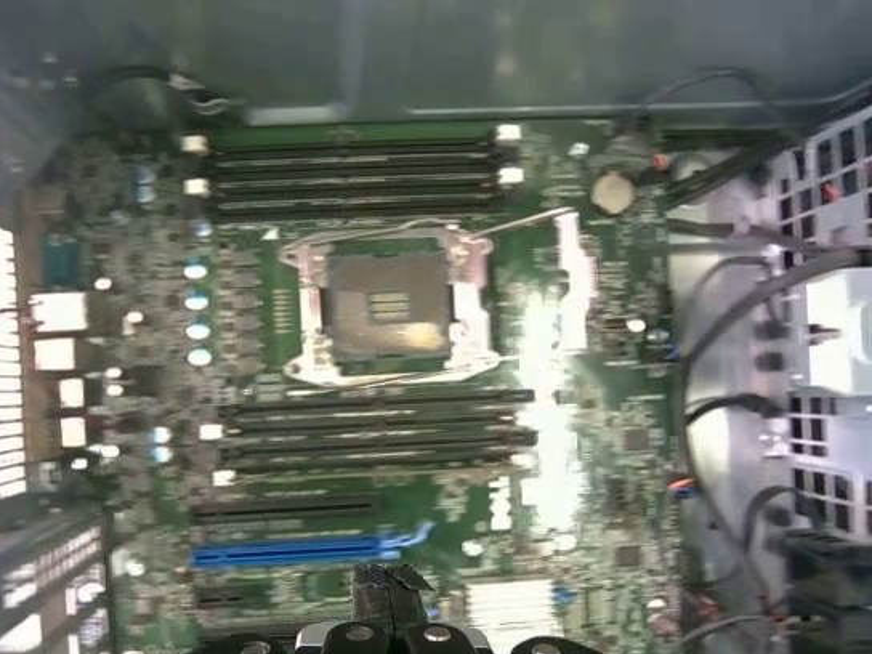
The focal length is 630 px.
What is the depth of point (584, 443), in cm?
31.4
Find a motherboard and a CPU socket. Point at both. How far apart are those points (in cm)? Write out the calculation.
Motherboard: pixel (382, 343), depth ~ 30.8 cm
CPU socket: pixel (393, 311), depth ~ 30.8 cm
Gap in the image plane ~ 1.7 cm
Depth gap = 30.8 - 30.8 = 0.0 cm
Straight-line distance = sqrt(gap in the image plane**2 + depth gap**2) = sqrt(1.7**2 + 0.0**2) = 1.7 cm
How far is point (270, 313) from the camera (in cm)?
30.7
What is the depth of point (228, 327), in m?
0.306
